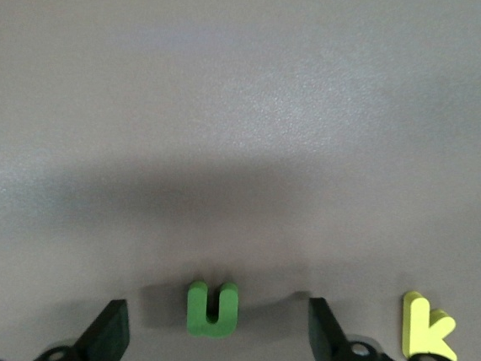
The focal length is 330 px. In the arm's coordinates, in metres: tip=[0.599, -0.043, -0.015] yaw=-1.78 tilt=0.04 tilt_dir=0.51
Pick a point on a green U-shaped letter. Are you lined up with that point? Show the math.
Green U-shaped letter: at (213, 328)
Going straight down, the gripper lands at: (218, 305)
Error right in the image: about -0.001 m
Error up in the image: about -0.003 m
Image right, in the arm's axes = (cos(yaw), sin(yaw)) = (cos(-1.78), sin(-1.78)) = (-0.208, -0.978)
Image up, in the arm's axes = (-sin(yaw), cos(yaw)) = (0.978, -0.208)
Move = error right * image right + error up * image up = -0.001 * (-0.208, -0.978) + (-0.003) * (0.978, -0.208) = (-0.003, 0.002) m
Target = tip + move = (0.599, -0.043) + (-0.003, 0.002) = (0.596, -0.041) m
Length of the move = sqrt((-0.003)^2 + 0.002^2) = 0.004 m
Lined up (within 0.02 m)? 0.004 < 0.02, so yes
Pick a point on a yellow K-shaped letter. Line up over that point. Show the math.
Yellow K-shaped letter: at (426, 327)
Going straight down, the gripper lands at: (218, 305)
Error right in the image: about 0.096 m
Error up in the image: about -0.004 m
Image right, in the arm's axes = (cos(yaw), sin(yaw)) = (cos(-1.78), sin(-1.78)) = (-0.208, -0.978)
Image up, in the arm's axes = (-sin(yaw), cos(yaw)) = (0.978, -0.208)
Move = error right * image right + error up * image up = 0.096 * (-0.208, -0.978) + (-0.004) * (0.978, -0.208) = (-0.024, -0.093) m
Target = tip + move = (0.599, -0.043) + (-0.024, -0.093) = (0.575, -0.136) m
Length of the move = sqrt((-0.024)^2 + (-0.093)^2) = 0.096 m
Already lined up (within 0.02 m)? 0.096 >= 0.02, so no
